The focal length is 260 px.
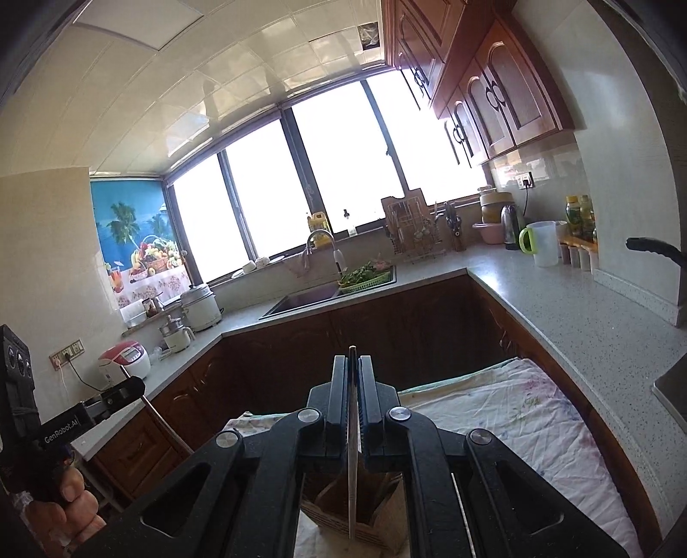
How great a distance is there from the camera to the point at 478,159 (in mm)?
1130

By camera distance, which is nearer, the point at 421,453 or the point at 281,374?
the point at 421,453

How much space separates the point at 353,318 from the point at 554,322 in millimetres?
941

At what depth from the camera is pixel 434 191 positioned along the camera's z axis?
171.7cm

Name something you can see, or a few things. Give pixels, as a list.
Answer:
- grey counter (580,309)

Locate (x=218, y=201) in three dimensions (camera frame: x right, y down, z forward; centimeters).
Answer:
(-112.4, -80.5, 198.6)

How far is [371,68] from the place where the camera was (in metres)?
1.45

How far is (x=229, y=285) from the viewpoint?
2001 mm

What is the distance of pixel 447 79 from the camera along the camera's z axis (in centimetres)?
84.5

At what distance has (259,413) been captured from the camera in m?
1.59

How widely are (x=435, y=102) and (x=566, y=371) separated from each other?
1.47 metres

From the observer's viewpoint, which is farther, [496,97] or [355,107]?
[355,107]

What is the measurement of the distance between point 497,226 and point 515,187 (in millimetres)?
366

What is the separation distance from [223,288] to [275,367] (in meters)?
0.95

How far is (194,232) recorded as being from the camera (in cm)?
210.2

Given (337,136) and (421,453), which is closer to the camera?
(421,453)

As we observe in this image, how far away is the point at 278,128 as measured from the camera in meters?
1.75

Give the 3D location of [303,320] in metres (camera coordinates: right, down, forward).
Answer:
(-0.233, 0.131, 1.343)
